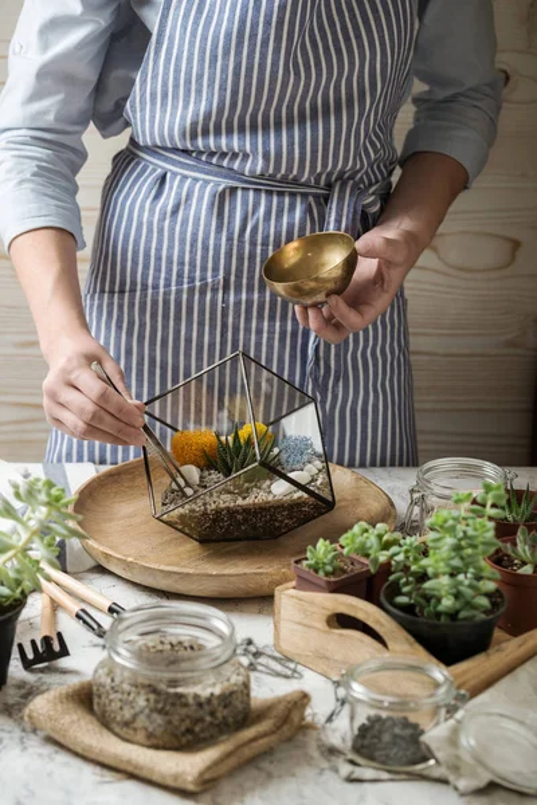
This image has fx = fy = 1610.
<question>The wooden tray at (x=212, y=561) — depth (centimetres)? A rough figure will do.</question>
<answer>~167 cm.</answer>
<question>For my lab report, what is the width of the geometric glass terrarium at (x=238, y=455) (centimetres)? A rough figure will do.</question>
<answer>~20 cm.</answer>
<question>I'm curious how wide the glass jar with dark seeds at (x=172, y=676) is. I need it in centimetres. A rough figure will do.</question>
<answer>~12 cm.</answer>
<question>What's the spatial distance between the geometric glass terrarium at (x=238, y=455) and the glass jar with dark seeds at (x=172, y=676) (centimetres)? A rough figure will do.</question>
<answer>~41 cm.</answer>
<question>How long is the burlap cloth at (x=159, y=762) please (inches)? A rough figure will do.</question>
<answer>~9 in.</answer>
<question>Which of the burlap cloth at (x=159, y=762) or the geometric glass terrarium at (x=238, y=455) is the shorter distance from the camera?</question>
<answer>The burlap cloth.</answer>
